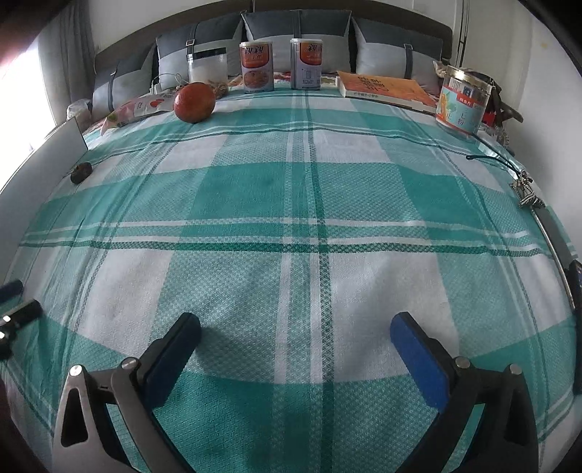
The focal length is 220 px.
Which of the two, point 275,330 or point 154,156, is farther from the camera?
point 154,156

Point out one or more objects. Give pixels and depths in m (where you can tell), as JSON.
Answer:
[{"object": "printed tin", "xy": [462, 99]}, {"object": "snack bag", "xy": [140, 107], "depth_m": 0.328}, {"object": "cord", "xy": [524, 189]}, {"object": "orange book", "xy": [385, 89], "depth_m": 0.340}, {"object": "clear jar", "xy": [206, 67]}]

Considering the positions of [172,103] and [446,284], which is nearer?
[446,284]

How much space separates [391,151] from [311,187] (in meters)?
0.116

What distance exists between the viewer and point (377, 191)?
0.555 feet

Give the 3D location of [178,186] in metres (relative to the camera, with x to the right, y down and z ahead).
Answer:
(-0.106, -0.059, 0.179)

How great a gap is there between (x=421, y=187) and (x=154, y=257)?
0.223 m

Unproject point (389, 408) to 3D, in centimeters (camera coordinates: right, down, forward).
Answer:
(4.5, 7.5, 8.0)

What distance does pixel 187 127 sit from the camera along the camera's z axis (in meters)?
0.269

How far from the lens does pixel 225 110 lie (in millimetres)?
304

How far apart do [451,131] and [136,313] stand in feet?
1.559

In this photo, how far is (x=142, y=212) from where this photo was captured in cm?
16.1

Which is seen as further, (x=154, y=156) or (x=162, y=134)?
(x=162, y=134)

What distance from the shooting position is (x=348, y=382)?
9.0 centimetres

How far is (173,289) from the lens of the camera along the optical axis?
11.9 centimetres

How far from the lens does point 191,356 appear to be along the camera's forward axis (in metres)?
0.097

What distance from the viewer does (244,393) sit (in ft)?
0.286

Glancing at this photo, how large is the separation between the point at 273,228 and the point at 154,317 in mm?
94
